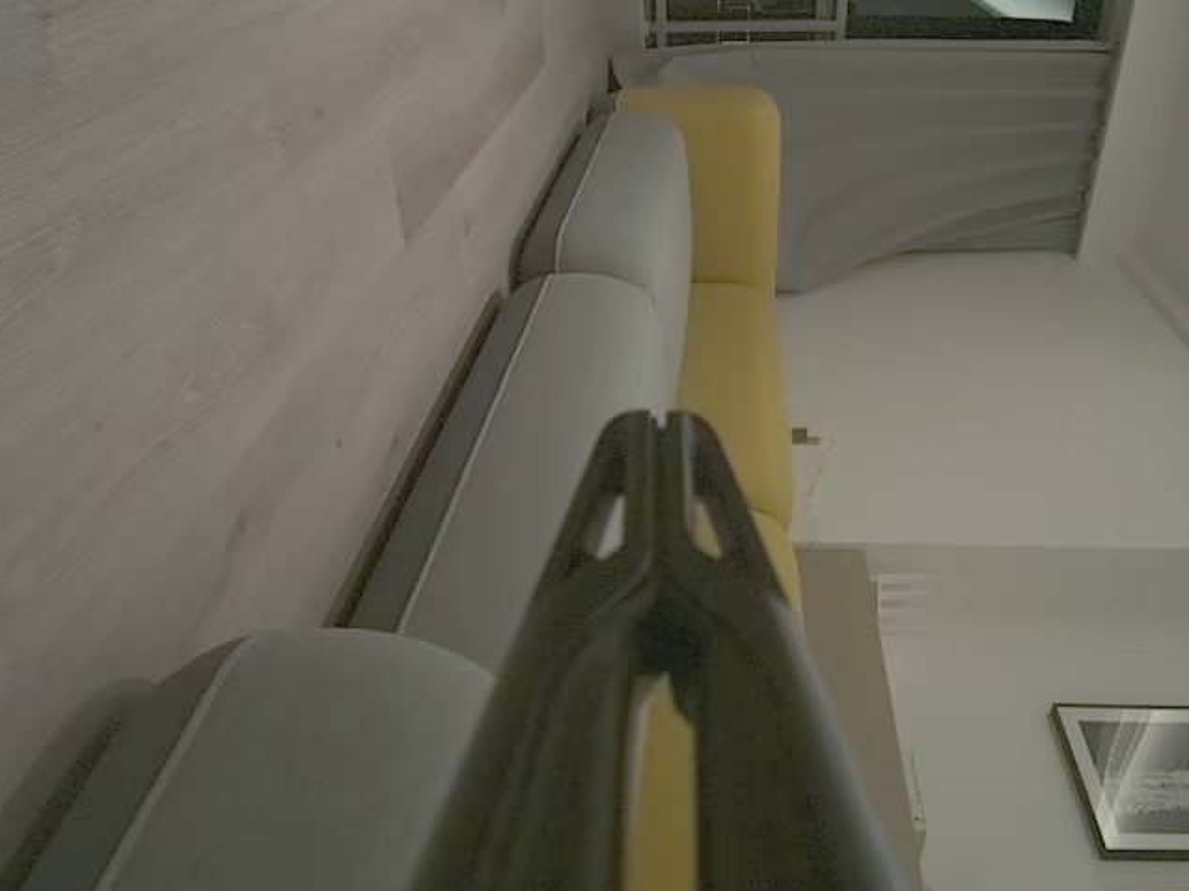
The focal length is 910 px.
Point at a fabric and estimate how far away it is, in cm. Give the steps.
Position in the image: (940, 131)
Opposite edges: (869, 41), (875, 259)
Size in the image = √((875 - 869)² + (259 - 41)²) = 218 px
Actual size ≈ 93.2 cm
Distance from the camera = focal length × actual size / size in the image = 910 × 93.2 / 218 = 389.0 cm
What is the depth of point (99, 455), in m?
0.727
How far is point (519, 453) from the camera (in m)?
1.380
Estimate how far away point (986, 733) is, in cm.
236.8
